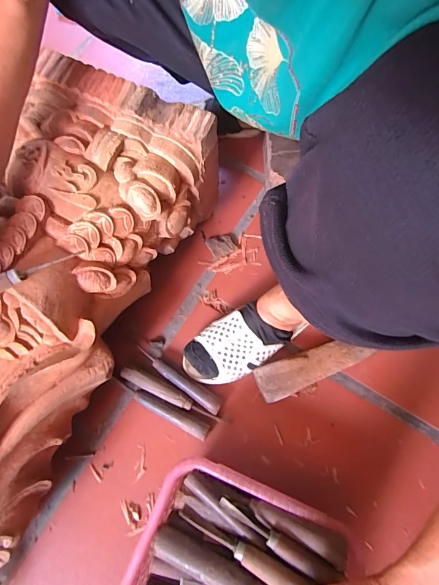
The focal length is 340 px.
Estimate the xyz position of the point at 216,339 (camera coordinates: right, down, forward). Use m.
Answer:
(-0.004, 0.068, 0.498)

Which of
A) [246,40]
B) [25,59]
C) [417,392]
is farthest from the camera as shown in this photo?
[417,392]

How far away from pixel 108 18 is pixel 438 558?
580 mm

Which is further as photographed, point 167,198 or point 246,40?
point 167,198

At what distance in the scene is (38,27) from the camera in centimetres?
33.9

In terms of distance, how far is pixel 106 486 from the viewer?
469mm

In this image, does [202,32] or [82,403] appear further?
[82,403]

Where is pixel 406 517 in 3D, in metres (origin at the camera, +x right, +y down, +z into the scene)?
(0.245, 0.295, 0.451)

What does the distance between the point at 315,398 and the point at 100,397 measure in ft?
1.045

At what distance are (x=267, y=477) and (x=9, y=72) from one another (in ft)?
1.798

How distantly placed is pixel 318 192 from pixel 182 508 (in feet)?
1.326

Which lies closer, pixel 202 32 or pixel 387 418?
pixel 202 32

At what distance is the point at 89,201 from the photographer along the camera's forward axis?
391 millimetres

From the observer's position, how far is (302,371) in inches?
18.92

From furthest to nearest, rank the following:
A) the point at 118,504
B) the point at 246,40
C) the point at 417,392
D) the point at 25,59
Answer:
the point at 417,392 > the point at 118,504 > the point at 25,59 > the point at 246,40

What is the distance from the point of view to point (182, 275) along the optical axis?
0.579m

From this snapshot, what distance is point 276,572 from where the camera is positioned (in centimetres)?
34.7

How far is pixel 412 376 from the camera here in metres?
0.531

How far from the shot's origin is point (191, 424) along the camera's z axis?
47.4 centimetres

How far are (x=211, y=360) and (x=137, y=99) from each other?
0.348m

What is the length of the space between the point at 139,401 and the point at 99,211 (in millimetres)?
268

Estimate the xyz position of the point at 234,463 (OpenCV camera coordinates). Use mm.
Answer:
(20, 234, 469)

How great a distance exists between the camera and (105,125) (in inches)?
16.31
